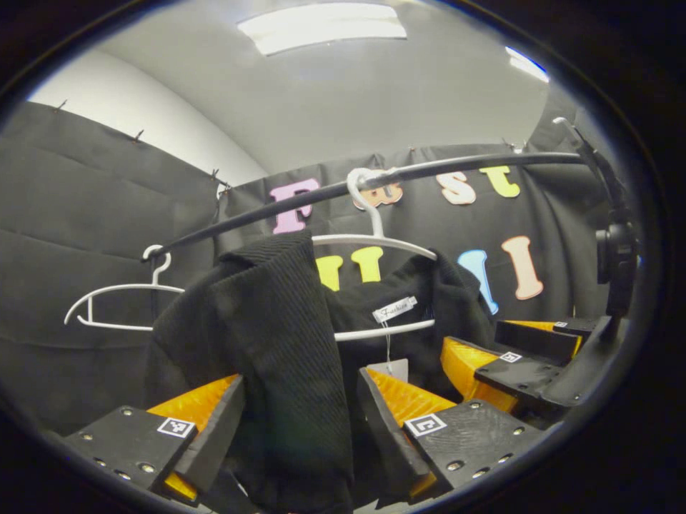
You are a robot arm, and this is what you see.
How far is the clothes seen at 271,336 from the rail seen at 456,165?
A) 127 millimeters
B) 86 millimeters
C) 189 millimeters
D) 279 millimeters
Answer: D
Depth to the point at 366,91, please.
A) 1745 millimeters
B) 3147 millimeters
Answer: A
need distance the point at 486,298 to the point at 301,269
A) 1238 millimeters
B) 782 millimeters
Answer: B
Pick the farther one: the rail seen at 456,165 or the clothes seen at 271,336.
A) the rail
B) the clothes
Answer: A
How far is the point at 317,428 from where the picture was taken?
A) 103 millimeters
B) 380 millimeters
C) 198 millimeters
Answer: A
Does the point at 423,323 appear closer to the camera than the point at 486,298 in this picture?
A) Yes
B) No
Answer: A
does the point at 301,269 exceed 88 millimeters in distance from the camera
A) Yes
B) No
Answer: A
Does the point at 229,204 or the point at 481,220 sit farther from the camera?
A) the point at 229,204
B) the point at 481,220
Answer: A
